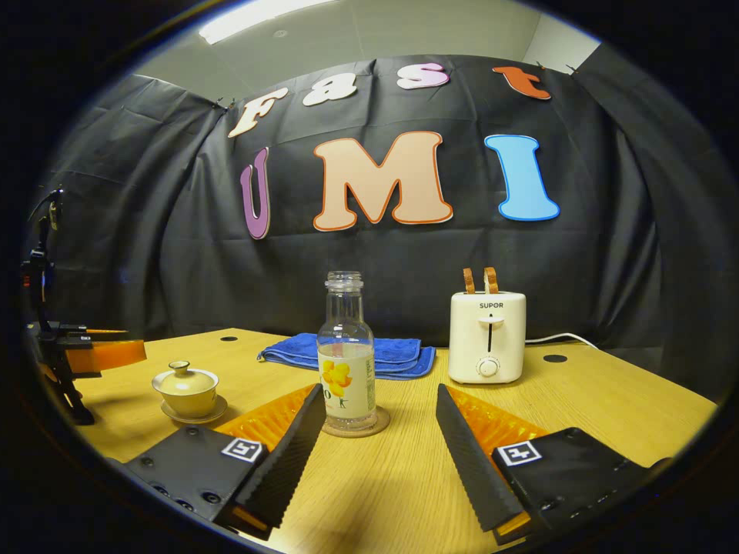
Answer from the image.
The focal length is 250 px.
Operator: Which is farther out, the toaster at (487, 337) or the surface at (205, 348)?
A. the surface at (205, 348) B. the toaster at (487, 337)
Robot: A. the surface at (205, 348)
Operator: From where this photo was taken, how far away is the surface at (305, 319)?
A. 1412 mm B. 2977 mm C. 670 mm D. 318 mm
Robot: C. 670 mm
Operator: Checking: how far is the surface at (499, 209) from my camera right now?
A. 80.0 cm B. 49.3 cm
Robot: B. 49.3 cm
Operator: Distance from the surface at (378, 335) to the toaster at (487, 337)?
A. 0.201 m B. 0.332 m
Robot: B. 0.332 m
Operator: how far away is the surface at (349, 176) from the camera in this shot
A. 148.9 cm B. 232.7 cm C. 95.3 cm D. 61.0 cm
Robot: D. 61.0 cm
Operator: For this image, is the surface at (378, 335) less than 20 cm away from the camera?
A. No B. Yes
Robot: A. No
